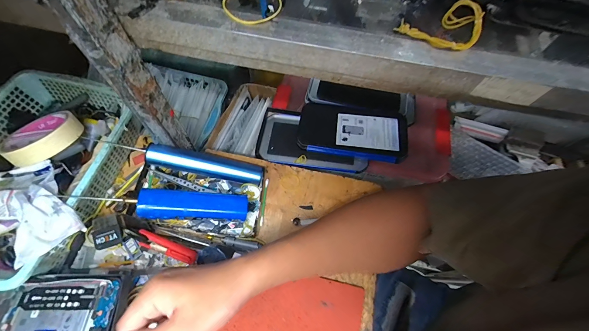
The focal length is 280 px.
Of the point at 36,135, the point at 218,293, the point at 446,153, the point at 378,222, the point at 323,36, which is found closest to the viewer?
the point at 323,36

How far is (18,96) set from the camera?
404 millimetres

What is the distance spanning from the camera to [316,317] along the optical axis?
13.16 inches

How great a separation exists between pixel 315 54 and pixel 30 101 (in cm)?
45.6

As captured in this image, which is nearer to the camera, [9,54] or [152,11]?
[152,11]

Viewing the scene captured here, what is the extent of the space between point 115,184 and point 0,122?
17.7cm

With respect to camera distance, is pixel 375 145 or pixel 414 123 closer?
pixel 375 145

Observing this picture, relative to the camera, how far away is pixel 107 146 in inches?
14.04

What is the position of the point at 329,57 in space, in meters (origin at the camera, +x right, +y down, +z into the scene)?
(0.030, -0.091, 0.232)

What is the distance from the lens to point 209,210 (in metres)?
0.35

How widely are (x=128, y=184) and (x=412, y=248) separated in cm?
40.0

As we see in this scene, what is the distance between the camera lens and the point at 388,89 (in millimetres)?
250

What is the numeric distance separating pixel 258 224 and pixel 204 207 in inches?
3.11

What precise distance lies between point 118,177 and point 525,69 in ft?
1.61

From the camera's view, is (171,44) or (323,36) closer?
(323,36)

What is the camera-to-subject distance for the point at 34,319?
0.29 m

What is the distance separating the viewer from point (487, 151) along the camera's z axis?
20.62 inches

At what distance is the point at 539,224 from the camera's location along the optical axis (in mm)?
209

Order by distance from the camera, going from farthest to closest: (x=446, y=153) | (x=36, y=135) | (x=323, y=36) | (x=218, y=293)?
(x=446, y=153)
(x=36, y=135)
(x=218, y=293)
(x=323, y=36)

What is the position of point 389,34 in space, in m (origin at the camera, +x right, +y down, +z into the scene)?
(0.079, -0.109, 0.229)

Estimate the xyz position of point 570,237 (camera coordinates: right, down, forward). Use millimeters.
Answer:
(187, 49, 186)

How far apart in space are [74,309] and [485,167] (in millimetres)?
656

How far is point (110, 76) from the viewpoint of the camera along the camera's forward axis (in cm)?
26.5
